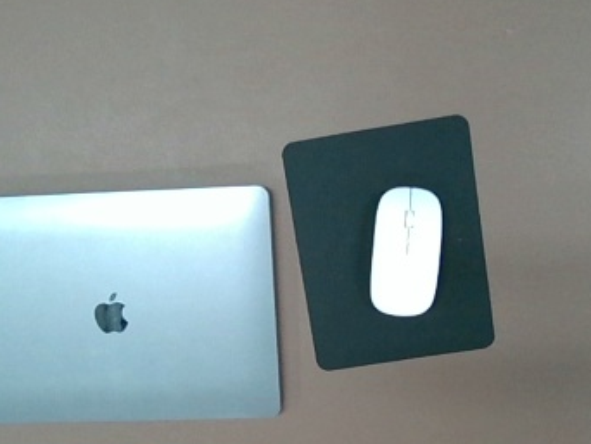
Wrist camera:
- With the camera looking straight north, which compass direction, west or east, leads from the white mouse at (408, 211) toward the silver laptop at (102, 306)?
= west
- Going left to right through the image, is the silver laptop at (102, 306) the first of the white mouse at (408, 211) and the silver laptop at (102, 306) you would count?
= yes
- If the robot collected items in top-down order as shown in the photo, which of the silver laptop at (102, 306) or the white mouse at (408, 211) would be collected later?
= the silver laptop
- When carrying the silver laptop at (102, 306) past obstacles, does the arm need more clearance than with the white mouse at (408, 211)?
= yes
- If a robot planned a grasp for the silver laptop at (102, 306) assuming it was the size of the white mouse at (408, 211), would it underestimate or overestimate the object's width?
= underestimate
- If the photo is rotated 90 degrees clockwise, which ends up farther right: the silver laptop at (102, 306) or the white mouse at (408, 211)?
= the white mouse
